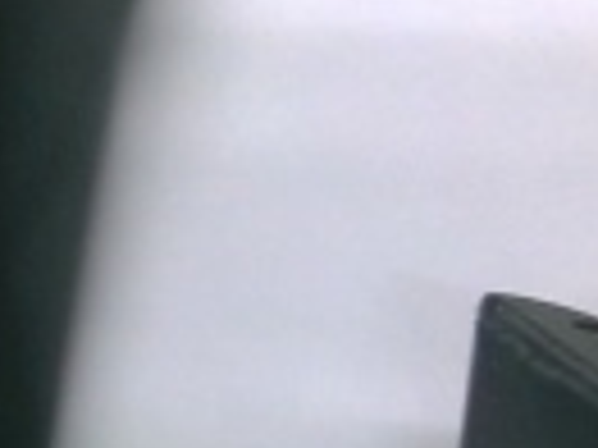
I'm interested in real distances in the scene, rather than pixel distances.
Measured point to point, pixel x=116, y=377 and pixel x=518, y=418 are 4cm apart.
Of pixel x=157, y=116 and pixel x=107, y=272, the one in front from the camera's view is pixel x=107, y=272.
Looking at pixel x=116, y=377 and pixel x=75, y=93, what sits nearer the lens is pixel x=116, y=377.
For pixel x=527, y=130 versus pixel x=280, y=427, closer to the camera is pixel x=280, y=427.
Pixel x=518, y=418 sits 9cm from the camera.
